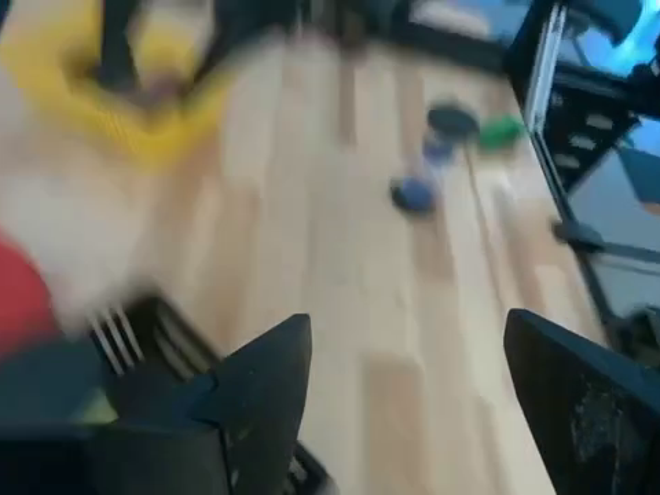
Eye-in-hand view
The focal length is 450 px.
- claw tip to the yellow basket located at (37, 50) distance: 434 millimetres
